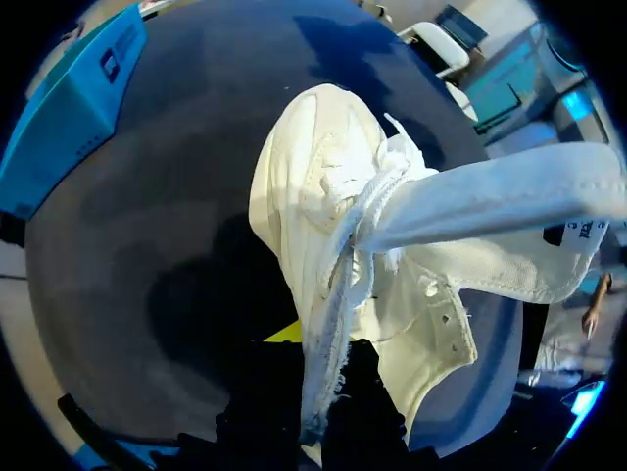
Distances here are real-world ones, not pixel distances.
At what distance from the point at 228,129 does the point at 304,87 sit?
11.5 centimetres

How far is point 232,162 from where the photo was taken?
7.29 inches

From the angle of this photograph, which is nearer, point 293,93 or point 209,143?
point 209,143

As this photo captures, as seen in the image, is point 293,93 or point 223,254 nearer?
point 223,254

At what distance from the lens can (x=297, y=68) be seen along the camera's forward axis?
22.2 centimetres

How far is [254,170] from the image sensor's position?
0.19 metres

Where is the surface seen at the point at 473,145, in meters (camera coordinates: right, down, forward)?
(0.326, -0.190, 0.289)

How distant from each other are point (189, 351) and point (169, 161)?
19.3cm

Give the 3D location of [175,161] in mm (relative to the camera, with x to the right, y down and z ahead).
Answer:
(-142, -83, 172)

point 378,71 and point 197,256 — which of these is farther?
point 378,71

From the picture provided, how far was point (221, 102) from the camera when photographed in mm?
191

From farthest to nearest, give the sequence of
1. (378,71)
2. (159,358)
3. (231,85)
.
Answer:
(378,71) > (231,85) > (159,358)

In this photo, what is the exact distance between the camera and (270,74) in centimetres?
21.1

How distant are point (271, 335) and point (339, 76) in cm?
34.3

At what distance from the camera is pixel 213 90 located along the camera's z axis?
19.1cm

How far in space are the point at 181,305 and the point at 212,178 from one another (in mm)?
124

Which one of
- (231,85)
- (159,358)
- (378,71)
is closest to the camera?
(159,358)

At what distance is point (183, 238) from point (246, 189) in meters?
0.08

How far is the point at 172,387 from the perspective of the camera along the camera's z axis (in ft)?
0.45

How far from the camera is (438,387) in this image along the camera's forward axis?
0.660ft

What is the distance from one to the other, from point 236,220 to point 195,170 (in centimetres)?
7.1

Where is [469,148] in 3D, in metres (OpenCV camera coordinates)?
(0.303, -0.175, 0.282)

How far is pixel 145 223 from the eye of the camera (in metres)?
0.16
